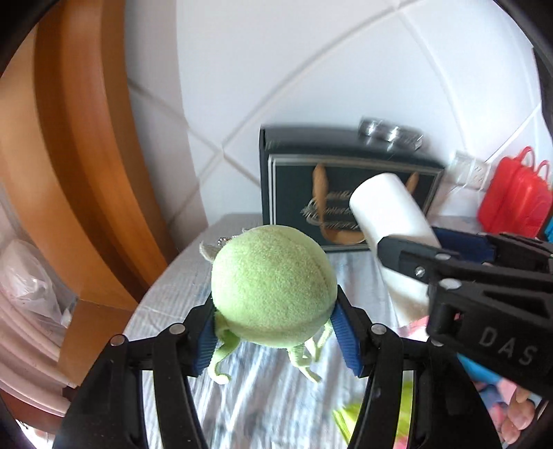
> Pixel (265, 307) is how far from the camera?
The camera is 8.4 centimetres from pixel (265, 307).
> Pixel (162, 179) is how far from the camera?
The camera is 36.9 centimetres from pixel (162, 179).
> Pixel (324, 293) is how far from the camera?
The camera is 8.8 centimetres from pixel (324, 293).
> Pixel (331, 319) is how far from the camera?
The camera is 9.7 centimetres from pixel (331, 319).
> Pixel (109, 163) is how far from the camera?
The camera is 22.8 centimetres from pixel (109, 163).
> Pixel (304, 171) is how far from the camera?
The camera is 24.5 centimetres from pixel (304, 171).
